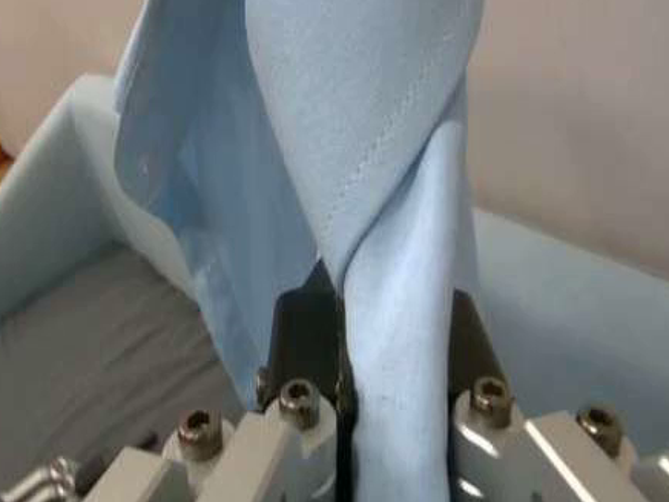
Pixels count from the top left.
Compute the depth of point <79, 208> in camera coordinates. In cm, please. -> 143.6cm
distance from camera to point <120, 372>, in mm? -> 1126mm
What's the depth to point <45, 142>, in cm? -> 136.2cm
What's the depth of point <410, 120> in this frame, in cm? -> 11.3cm
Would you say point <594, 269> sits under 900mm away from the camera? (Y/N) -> Y
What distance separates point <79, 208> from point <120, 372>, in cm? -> 50.1cm
